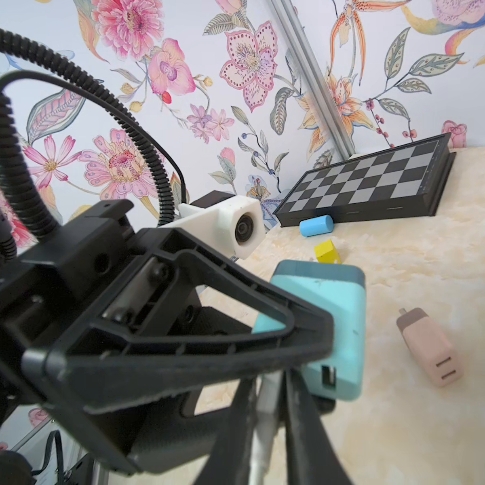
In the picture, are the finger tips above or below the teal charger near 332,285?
below
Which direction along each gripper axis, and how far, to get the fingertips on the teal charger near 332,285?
right by 2.4 cm, then up by 2.0 cm, then forward by 2.8 cm
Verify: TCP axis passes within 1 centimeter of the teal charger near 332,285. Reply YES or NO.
NO
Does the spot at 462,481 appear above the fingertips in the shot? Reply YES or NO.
NO
